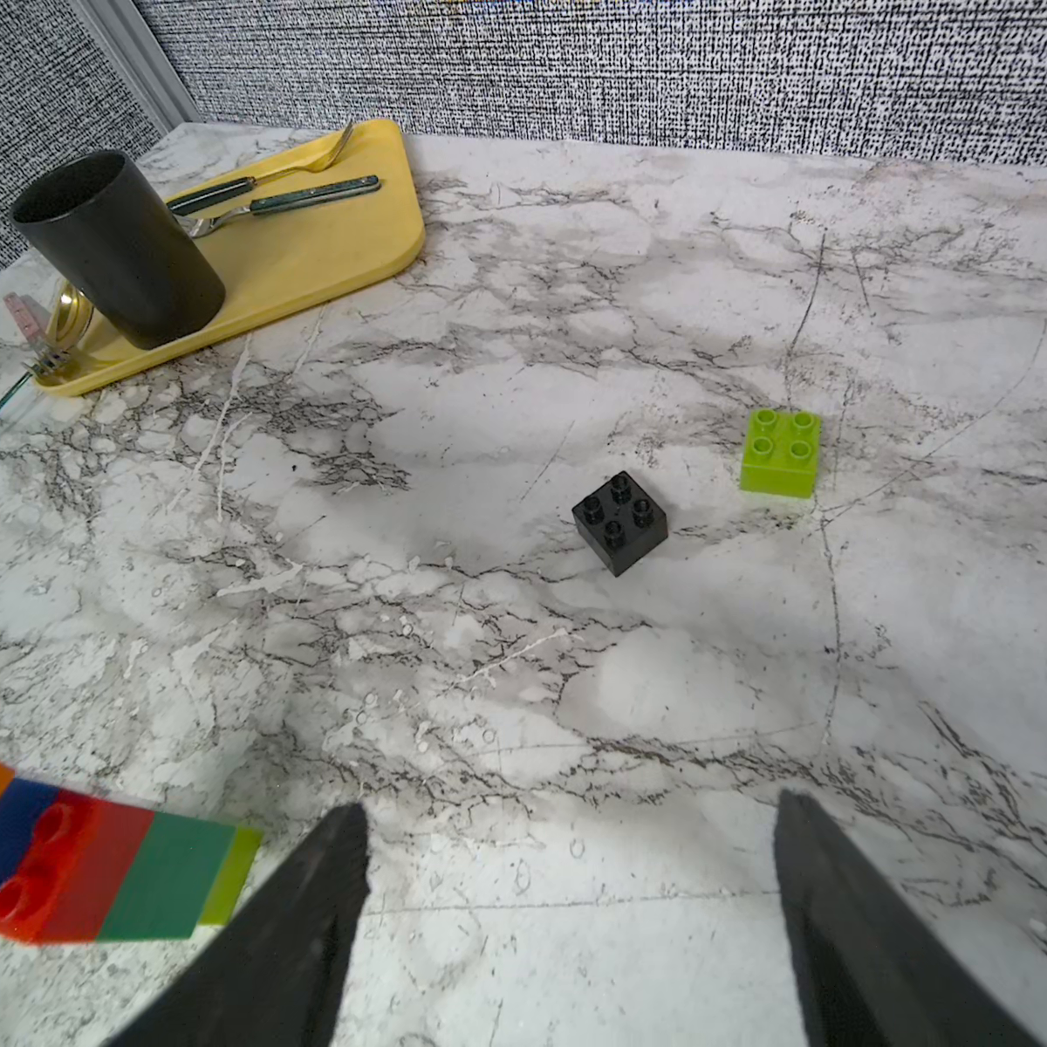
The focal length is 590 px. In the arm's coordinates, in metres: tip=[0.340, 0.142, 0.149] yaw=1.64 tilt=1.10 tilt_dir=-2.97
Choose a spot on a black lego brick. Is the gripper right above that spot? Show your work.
Black lego brick: at (619, 514)
Spot straight below the gripper: (642, 907)
Offset right in the image ≈ 0.000 m
Offset up in the image ≈ 0.142 m
Image right, in the arm's axes = (cos(yaw), sin(yaw)) = (cos(1.64), sin(1.64)) = (-0.069, 0.998)
Image up, in the arm's axes = (-sin(yaw), cos(yaw)) = (-0.998, -0.069)
Move = offset right × image right + offset up × image up = 0.000 × (-0.069, 0.998) + 0.142 × (-0.998, -0.069) = (-0.142, -0.010) m
Goal = tip + move = (0.340, 0.142) + (-0.142, -0.010) = (0.198, 0.132) m
Length of the move = √((-0.142)² + (-0.010)²) = 0.142 m
Lined up (within 0.02 m)? 0.142 ≥ 0.02, so no
